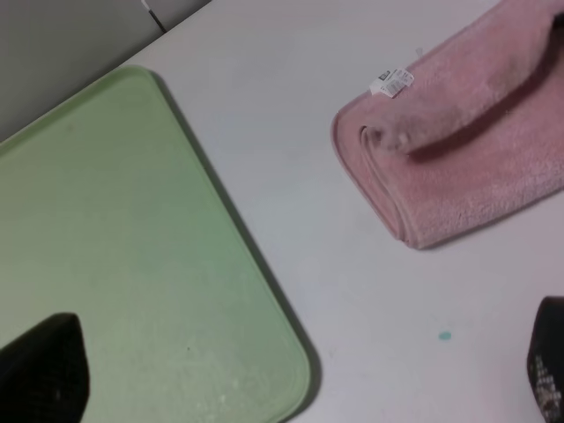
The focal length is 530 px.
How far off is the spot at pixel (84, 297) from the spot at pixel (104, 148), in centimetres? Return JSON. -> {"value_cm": 17.4}
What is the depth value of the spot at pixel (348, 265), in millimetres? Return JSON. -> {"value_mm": 455}
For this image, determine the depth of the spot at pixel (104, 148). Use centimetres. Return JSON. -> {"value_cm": 60.4}
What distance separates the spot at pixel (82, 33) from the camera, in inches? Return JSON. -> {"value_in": 23.2}
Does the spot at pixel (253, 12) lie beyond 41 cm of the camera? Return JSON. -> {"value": true}
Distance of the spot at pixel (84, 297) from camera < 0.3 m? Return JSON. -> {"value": false}
